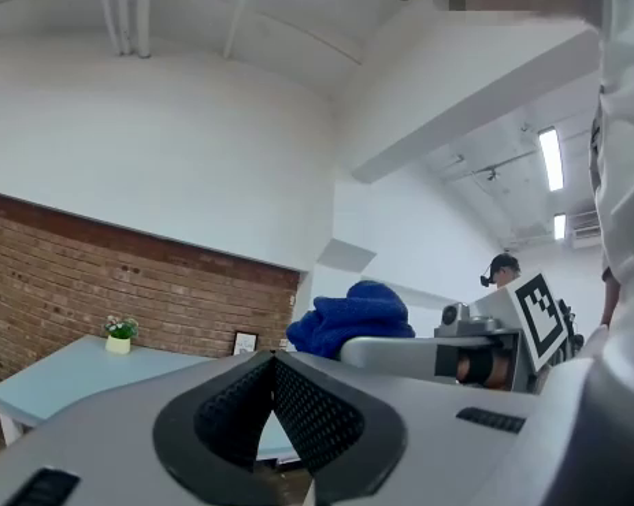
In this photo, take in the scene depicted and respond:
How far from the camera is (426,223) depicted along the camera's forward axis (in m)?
2.241

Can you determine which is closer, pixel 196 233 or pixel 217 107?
pixel 196 233

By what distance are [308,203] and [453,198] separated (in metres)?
2.540

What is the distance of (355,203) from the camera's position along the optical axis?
139.0cm

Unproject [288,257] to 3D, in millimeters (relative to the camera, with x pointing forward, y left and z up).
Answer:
(1305, 181, -31)

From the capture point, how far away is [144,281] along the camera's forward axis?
0.917m

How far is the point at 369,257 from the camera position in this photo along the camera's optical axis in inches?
57.02

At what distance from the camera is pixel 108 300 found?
781 mm

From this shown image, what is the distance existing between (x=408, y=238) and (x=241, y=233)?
157.1 cm

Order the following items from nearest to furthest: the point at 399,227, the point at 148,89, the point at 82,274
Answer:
1. the point at 82,274
2. the point at 148,89
3. the point at 399,227

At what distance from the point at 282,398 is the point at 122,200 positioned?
4.214ft

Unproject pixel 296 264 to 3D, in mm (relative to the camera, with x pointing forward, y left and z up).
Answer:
(1333, 131, -76)

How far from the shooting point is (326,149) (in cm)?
162.6

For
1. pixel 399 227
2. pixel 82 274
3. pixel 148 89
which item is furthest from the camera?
pixel 399 227

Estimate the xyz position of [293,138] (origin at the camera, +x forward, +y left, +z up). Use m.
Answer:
(1.467, 0.151, 0.884)

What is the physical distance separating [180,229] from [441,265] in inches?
101.16

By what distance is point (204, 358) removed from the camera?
1.025m

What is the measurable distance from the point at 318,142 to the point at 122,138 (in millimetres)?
1425

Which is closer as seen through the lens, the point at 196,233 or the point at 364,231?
the point at 196,233

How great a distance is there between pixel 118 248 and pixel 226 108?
1206 millimetres

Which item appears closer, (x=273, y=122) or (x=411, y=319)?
(x=273, y=122)

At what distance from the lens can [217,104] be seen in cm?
115.9

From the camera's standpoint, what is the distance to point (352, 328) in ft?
0.400
